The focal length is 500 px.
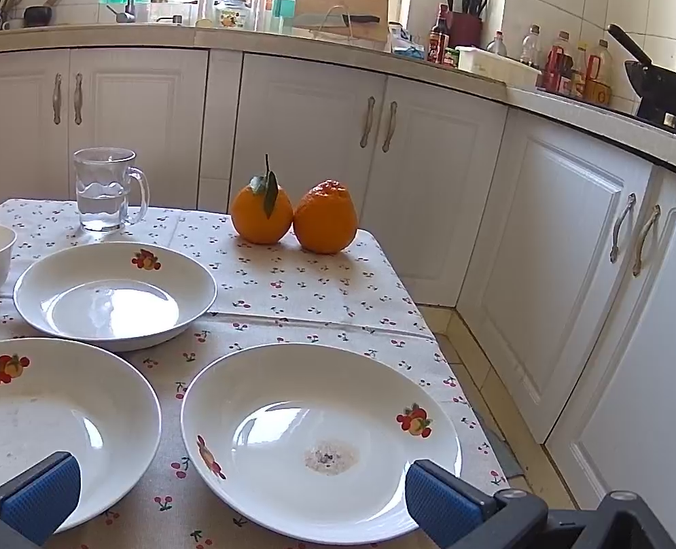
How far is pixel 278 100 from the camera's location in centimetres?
128.6

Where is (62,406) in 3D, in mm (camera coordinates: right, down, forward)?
(-186, 88, 299)

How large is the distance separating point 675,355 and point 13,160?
163.6cm

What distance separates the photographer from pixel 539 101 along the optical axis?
1151 millimetres

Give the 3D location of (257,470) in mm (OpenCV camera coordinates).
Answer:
(-48, 123, 299)

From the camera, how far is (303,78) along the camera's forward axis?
1270 millimetres

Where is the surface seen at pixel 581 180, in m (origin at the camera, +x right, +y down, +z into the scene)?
(0.561, -0.226, 1.049)

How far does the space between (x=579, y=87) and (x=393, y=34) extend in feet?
2.207

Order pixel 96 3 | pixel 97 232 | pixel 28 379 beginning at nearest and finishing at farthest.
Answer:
pixel 28 379
pixel 97 232
pixel 96 3

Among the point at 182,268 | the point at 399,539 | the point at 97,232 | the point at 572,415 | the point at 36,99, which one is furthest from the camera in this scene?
the point at 36,99

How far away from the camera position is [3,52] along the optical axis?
106.0 cm

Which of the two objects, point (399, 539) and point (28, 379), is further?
point (28, 379)

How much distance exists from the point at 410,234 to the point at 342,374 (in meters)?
1.176

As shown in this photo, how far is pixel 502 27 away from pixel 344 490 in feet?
5.406

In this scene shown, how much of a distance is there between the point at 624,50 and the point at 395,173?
1.008 metres

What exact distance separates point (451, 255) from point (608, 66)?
0.940m

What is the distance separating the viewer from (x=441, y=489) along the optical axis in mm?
110

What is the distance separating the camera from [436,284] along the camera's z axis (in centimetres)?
161.0

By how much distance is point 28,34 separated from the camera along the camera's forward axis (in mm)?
1036

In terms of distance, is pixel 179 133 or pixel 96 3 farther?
pixel 96 3

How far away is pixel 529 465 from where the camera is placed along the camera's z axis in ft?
3.662

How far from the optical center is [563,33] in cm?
148.4

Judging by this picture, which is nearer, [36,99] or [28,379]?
[28,379]
